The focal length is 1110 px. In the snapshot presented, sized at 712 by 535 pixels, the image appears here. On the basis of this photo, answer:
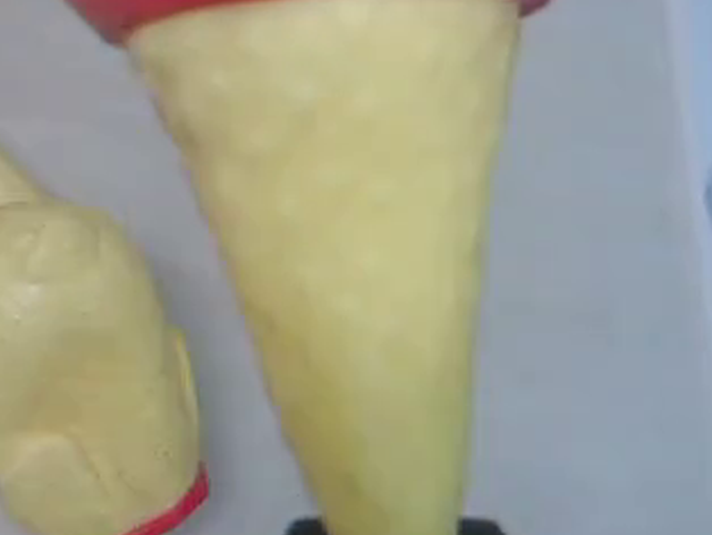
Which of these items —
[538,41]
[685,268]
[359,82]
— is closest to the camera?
[359,82]

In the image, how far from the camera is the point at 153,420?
385mm

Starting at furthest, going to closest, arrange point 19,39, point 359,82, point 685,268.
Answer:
point 685,268
point 19,39
point 359,82

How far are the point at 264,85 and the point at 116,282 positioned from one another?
28.6cm

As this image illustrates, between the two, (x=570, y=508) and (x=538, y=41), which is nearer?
(x=570, y=508)

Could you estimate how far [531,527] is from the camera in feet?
2.08

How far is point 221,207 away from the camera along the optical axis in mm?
101

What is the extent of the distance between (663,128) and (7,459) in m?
0.64

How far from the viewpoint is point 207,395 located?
19.21 inches

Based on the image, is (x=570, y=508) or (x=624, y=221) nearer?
(x=570, y=508)

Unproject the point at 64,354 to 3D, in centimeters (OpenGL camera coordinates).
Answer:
(-9.4, -2.8, -36.2)

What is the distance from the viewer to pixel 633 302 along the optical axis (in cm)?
77.6

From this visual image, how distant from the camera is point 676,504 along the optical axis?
76.2cm

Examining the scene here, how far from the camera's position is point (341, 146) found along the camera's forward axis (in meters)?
0.10

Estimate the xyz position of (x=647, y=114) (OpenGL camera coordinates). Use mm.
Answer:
(224, 117, -855)

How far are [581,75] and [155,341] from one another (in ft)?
1.60

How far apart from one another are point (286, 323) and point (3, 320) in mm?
272

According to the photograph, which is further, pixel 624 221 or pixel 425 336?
pixel 624 221

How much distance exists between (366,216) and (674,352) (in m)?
0.75

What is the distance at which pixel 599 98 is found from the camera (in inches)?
31.48

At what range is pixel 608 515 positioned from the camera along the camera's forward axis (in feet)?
2.29

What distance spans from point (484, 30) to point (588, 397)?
2.085ft

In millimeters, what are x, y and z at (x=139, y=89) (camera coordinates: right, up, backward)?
(-96, 79, -500)
